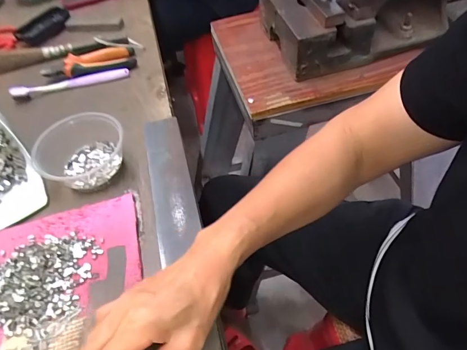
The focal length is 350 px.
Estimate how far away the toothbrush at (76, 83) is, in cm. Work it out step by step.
Edge pixels: (10, 95), (130, 74)
True size across the line of sight ≈ 19.9 cm
Size in pixels = √((130 - 10)² + (95 - 74)²) = 122 px
Distance from the camera = focal length · true size / size in pixels = 350 · 19.9 / 122 = 57.1 cm
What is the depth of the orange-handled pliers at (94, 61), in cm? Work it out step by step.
Edge pixels: (40, 72), (135, 58)
True size across the line of sight ≈ 16.1 cm
Size in pixels = √((135 - 40)² + (72 - 58)²) = 96 px
Distance from the camera = focal length · true size / size in pixels = 350 · 16.1 / 96 = 58.7 cm
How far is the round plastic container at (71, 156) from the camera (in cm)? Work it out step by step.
Edge pixels: (31, 151), (122, 151)
True size across the line of sight ≈ 11.5 cm
Size in pixels = 122 - 31 = 91 px
Distance from the camera = focal length · true size / size in pixels = 350 · 11.5 / 91 = 44.2 cm
